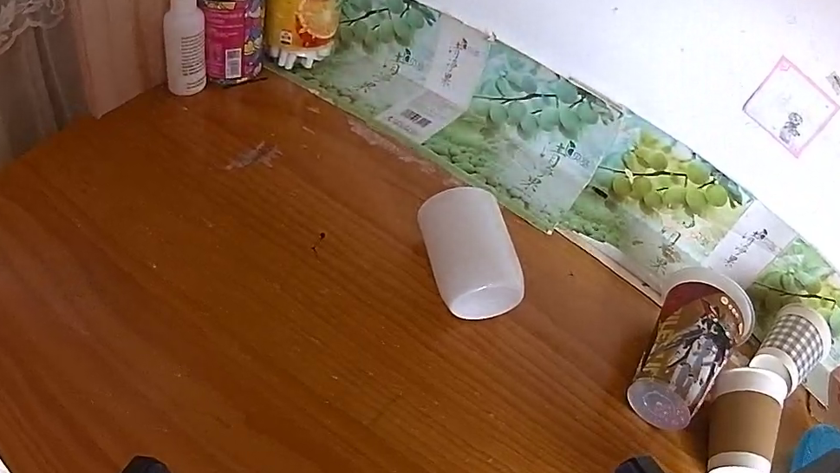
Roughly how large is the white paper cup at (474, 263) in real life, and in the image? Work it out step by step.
Actual size ≈ 9.9 cm
Endpoints: (450, 189), (492, 316)
Size in pixels = √((492 - 450)² + (316 - 189)²) = 134 px
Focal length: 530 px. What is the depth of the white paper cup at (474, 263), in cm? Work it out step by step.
Depth = focal length · actual size / size in pixels = 530 · 9.9 / 134 = 39.2 cm
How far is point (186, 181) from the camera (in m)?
0.42
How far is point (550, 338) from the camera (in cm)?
40.0
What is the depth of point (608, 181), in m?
0.51
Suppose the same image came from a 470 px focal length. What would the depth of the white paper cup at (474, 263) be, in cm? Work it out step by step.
Depth = focal length · actual size / size in pixels = 470 · 9.9 / 134 = 34.7 cm
